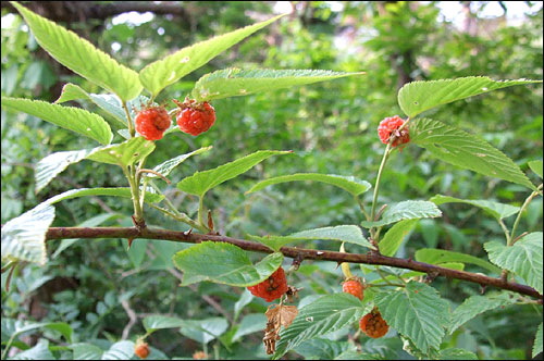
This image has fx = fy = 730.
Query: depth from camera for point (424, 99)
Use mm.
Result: 260 millimetres
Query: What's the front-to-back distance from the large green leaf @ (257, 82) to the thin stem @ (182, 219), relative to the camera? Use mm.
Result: 37 millimetres
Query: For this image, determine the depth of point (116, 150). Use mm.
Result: 219 millimetres
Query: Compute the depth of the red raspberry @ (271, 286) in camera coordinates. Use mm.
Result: 249 millimetres
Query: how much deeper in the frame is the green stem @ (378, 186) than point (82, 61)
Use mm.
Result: 70 millimetres
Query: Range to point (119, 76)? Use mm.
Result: 220 millimetres
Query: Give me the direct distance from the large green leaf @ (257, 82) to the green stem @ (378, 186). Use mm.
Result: 88 millimetres
